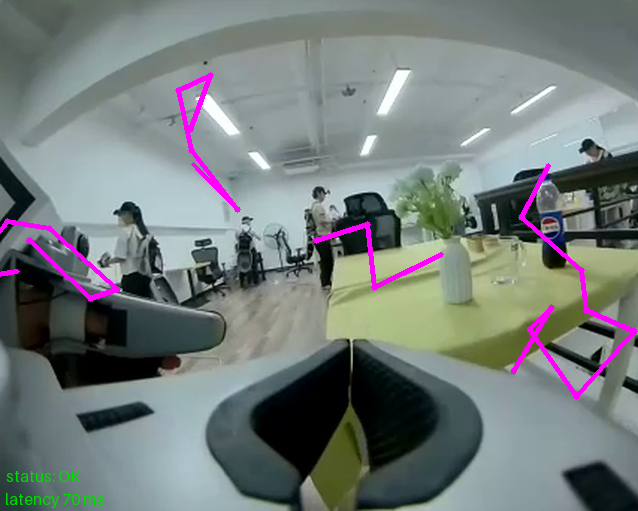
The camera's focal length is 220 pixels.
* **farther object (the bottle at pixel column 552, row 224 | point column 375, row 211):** Point column 375, row 211.
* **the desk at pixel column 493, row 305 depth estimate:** 0.321 meters.
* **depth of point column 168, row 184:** 3.896 meters.
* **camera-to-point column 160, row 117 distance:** 3.212 meters.
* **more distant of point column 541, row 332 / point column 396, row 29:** Point column 396, row 29.
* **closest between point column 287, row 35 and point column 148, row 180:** Point column 287, row 35.
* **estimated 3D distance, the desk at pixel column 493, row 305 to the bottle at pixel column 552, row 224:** 0.287 meters.
